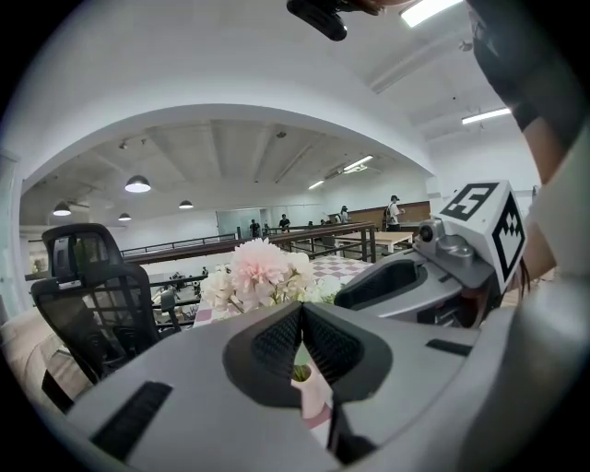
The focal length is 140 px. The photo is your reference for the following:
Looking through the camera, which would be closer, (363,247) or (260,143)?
(363,247)

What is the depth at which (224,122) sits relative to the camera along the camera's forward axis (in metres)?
2.137

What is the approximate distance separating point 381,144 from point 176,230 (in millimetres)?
6183

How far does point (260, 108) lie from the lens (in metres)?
0.946

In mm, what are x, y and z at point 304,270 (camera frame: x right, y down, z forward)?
(11, 41, 158)

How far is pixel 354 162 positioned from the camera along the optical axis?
12.858ft

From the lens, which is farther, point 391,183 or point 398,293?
point 391,183

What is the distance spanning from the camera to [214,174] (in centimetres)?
418.7

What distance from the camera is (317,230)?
1.247 metres

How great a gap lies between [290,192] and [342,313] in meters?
5.367

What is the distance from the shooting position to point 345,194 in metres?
5.496

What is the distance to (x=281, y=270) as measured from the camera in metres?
0.138

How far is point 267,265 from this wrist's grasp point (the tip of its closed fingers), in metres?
0.047

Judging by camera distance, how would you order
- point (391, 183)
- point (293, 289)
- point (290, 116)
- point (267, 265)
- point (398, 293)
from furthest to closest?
point (391, 183)
point (290, 116)
point (293, 289)
point (267, 265)
point (398, 293)

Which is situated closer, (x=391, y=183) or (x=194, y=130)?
(x=194, y=130)

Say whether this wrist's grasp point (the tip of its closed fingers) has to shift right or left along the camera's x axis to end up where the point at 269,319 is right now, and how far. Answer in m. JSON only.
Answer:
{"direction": "left", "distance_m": 0.024}

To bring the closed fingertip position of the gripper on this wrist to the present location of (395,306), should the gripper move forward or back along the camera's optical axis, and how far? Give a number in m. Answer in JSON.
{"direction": "back", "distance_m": 0.025}

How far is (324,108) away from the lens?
118.2 cm

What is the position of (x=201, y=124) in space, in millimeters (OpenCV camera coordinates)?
(-1847, -2179, 1994)

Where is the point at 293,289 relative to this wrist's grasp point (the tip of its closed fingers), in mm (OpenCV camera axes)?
(-10, 9, 44)

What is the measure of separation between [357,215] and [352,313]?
5532 mm

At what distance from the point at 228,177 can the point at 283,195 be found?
2175 millimetres

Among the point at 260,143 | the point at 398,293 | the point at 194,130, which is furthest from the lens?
the point at 260,143

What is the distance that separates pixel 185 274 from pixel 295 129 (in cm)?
599.3

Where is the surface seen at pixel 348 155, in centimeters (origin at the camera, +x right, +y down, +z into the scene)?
(166.8, -250.6, 384.6)

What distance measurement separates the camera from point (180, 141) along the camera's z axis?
7.257 ft

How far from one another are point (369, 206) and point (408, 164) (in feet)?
8.249
